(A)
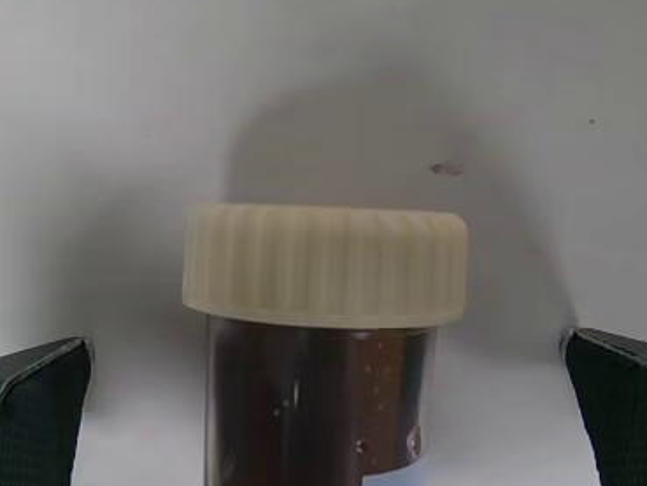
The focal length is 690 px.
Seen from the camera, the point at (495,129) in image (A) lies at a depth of 98 mm.
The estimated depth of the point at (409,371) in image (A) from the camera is 80 mm.
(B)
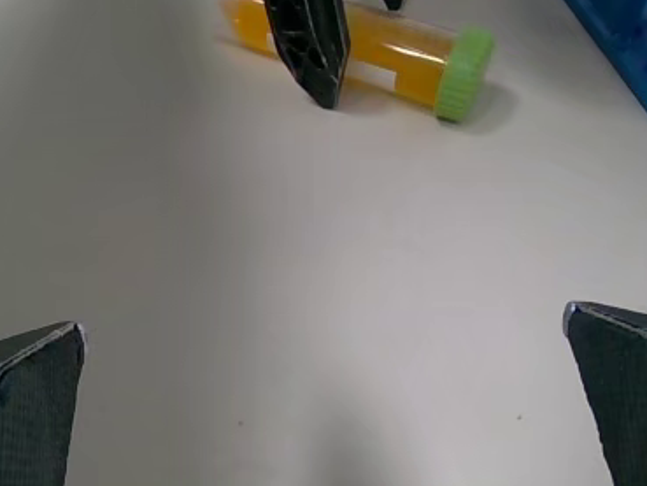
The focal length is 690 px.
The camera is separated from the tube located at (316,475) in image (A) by 76 mm.
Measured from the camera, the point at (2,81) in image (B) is 260 mm away.
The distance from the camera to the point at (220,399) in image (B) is 181 mm.
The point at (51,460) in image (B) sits 81 mm from the camera.
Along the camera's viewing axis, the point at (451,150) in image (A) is 98 mm out.
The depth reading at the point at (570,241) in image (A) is 100 mm.
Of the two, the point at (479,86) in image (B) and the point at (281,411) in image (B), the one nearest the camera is the point at (281,411) in image (B).
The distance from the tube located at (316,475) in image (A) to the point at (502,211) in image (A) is 45 mm.
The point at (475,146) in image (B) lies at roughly 263 mm from the camera.
